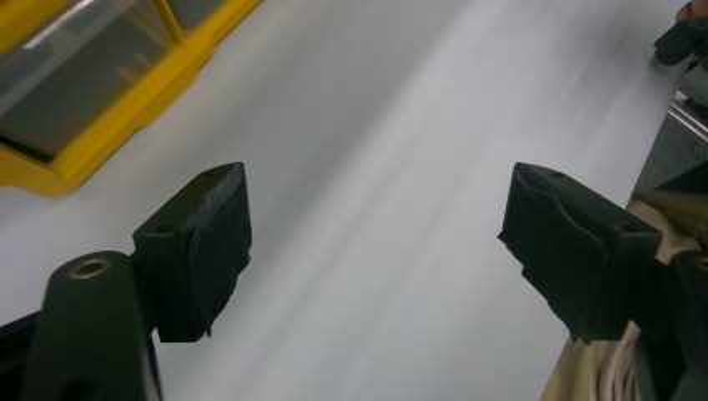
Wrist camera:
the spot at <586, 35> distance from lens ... 35.2cm.
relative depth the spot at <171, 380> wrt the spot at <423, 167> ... -6.0cm.
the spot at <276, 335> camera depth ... 25.8cm.
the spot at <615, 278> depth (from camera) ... 7.0cm.
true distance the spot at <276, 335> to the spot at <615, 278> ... 23.0cm.
